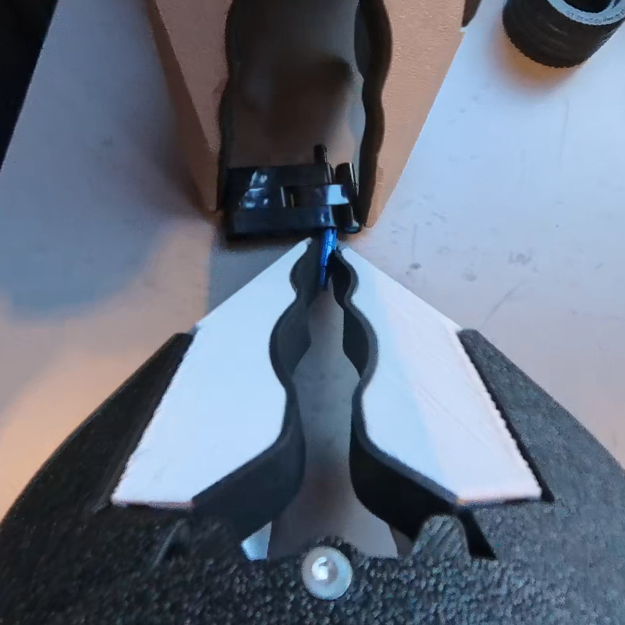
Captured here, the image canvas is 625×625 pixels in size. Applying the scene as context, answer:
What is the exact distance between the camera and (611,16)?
0.505 ft

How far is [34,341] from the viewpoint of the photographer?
142 mm

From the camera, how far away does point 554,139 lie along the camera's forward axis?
16.9cm

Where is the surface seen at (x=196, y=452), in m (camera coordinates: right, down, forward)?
(-0.018, 0.022, 0.072)

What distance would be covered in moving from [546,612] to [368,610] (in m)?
0.02

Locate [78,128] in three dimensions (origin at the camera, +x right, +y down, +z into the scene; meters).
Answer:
(-0.081, -0.065, 0.154)

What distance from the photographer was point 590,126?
0.17 meters

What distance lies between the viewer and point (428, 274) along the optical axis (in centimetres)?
15.6

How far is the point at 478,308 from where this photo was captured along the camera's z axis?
0.15m

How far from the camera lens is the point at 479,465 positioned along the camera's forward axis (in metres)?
0.07

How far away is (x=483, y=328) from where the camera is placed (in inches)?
6.05

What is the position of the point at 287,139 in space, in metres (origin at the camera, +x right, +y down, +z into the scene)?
(-0.008, -0.065, 0.160)

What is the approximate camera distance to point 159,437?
0.245ft
